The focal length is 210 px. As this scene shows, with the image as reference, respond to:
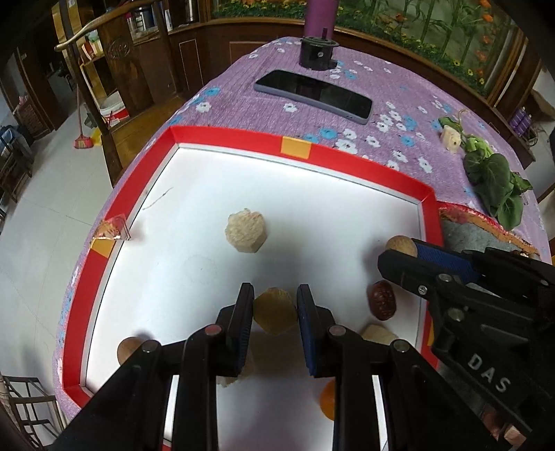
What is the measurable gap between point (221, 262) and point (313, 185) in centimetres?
9.8

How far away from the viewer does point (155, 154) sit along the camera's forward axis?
16.3 centimetres

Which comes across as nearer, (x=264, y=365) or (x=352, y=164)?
(x=264, y=365)

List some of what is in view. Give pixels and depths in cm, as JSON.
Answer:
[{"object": "red-rimmed white tray", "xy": [295, 147], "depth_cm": 16.9}, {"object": "phone", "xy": [312, 90], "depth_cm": 24.2}]

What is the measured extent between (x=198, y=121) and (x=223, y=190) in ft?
0.352

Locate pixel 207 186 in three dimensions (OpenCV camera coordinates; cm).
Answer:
(-5.7, -4.1, 17.2)

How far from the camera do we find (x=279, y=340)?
0.125 m

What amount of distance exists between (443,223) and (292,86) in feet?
0.832

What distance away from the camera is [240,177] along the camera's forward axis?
17.7cm

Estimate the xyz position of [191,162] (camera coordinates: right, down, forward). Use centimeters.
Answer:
(-7.9, -6.8, 18.3)

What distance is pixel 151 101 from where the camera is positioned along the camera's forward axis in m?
0.650

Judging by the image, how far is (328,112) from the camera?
234mm

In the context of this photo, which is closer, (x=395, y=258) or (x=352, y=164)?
(x=395, y=258)

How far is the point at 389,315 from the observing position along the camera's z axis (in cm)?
12.1

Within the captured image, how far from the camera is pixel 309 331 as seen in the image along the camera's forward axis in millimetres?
82

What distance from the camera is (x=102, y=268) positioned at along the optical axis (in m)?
0.125

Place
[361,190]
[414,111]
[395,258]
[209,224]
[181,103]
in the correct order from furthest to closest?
[181,103] → [414,111] → [361,190] → [209,224] → [395,258]
